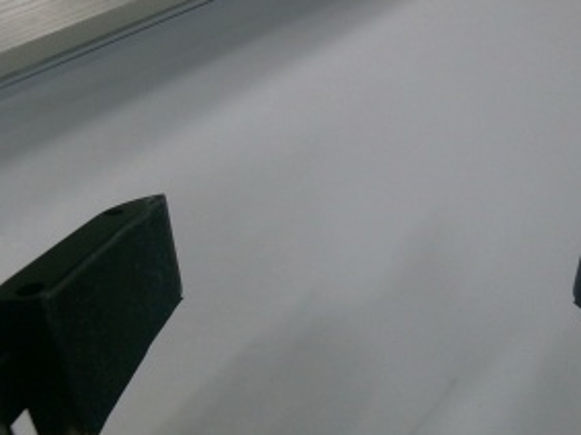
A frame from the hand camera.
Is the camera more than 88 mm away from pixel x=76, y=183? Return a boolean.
true
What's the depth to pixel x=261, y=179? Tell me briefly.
Pixel x=261, y=179 appears at a camera distance of 176 mm.
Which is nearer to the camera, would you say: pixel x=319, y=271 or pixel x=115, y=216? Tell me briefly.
From the camera's viewpoint, the closer of pixel x=319, y=271 and pixel x=115, y=216 is pixel x=115, y=216.
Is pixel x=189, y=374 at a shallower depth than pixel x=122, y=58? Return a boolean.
true
